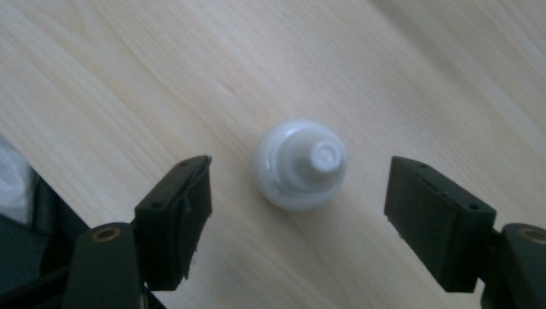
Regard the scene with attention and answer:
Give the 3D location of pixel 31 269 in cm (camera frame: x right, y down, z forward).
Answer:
(-16.4, 7.8, 18.9)

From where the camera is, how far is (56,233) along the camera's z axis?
0.210m

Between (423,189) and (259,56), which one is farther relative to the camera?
(259,56)

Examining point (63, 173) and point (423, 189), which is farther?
point (63, 173)

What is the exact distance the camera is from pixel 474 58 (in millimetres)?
149

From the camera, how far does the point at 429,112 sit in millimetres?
146

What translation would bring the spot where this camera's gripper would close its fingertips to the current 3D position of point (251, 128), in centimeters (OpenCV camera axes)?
(-1.9, -2.0, 2.9)

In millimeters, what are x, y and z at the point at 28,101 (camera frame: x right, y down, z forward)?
(-120, -26, 137)

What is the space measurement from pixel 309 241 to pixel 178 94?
9.9 centimetres

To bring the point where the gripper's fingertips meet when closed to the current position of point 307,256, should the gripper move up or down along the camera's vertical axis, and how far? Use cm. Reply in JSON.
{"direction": "down", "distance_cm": 4.5}

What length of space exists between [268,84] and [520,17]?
14.2 cm

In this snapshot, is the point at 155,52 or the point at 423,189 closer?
the point at 423,189

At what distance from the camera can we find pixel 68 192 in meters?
0.136

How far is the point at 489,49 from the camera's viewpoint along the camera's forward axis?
149 mm

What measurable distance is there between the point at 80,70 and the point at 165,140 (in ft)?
0.183

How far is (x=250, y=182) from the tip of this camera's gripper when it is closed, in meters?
0.035

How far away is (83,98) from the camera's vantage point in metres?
0.138

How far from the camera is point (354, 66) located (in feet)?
0.477

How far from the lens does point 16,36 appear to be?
138mm

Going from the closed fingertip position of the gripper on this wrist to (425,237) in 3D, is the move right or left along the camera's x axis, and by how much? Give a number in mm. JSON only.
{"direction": "right", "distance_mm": 34}

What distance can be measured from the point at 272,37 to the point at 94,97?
94mm

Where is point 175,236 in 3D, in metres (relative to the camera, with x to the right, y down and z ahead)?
(-0.023, 0.020, 0.068)

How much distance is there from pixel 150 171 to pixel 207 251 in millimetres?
49

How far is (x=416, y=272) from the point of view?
0.464ft
